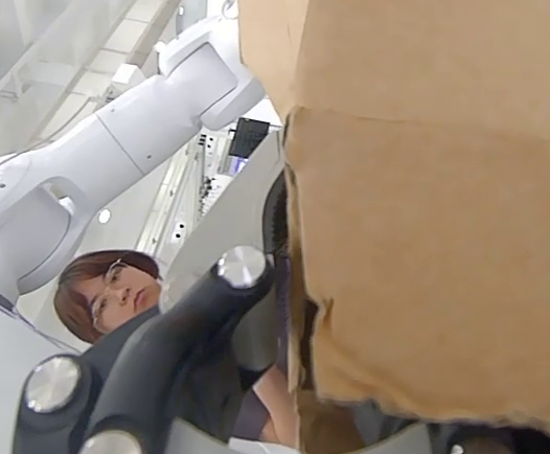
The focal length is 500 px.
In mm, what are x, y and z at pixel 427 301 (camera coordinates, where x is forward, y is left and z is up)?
(61, -18, -9)

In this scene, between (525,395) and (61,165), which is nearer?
(525,395)

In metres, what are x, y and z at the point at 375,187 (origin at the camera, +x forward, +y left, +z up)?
(0.068, -0.013, 0.005)

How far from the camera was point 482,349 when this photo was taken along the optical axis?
0.193 feet

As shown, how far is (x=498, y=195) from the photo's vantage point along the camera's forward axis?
6.6 centimetres

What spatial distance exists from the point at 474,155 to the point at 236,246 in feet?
0.145

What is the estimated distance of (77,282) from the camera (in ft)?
3.486

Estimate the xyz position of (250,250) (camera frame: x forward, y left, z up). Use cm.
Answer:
(9.0, 0.5, -0.4)

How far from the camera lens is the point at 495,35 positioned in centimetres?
9.0

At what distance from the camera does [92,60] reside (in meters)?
6.129

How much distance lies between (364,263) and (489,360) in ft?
0.059

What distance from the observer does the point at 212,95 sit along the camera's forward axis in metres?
0.519

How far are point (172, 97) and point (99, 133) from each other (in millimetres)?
83

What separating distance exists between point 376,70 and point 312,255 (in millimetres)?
37

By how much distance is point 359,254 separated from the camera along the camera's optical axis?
64mm

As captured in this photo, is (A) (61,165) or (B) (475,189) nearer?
(B) (475,189)

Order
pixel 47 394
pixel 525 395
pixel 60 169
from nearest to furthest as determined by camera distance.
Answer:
1. pixel 525 395
2. pixel 47 394
3. pixel 60 169

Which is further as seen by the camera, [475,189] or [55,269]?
[55,269]

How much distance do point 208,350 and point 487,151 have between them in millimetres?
52

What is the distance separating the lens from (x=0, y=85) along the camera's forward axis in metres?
5.180

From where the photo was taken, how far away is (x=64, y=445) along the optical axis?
0.074 m

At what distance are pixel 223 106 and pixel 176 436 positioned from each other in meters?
0.476

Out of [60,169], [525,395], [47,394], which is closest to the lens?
[525,395]
